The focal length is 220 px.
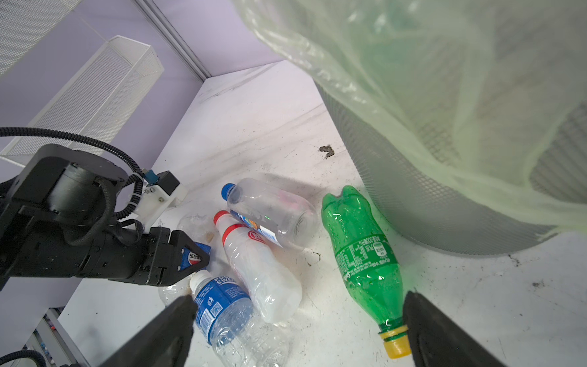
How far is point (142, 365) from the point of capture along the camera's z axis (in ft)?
0.220

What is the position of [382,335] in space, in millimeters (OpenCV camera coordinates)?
(82, 131, 207)

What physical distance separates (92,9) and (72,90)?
0.656ft

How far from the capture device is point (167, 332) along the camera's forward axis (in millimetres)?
79

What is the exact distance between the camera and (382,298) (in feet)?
0.690

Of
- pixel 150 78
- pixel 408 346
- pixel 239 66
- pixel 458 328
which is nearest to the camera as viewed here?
pixel 458 328

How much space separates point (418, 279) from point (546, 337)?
0.321 feet

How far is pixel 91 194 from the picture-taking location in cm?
21.9

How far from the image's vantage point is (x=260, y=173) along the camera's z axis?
0.430 metres

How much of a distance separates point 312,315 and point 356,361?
0.204ft

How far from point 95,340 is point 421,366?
0.568 m

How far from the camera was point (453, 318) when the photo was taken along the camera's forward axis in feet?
0.715

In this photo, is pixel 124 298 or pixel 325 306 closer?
pixel 325 306

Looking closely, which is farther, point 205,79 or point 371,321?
point 205,79

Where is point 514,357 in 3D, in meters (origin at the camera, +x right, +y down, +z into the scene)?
(0.189, 0.138, 0.190)

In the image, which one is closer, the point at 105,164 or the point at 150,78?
the point at 105,164

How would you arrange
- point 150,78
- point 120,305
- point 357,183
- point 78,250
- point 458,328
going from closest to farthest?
point 458,328 → point 78,250 → point 357,183 → point 120,305 → point 150,78

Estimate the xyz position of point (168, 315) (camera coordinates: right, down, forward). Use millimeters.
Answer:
(-45, 44, 81)

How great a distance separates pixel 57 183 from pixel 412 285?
1.189 ft

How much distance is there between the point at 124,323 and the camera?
40.6 cm

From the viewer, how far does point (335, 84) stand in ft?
0.250

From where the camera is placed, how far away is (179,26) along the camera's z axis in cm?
64.7

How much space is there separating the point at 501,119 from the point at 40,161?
0.994ft
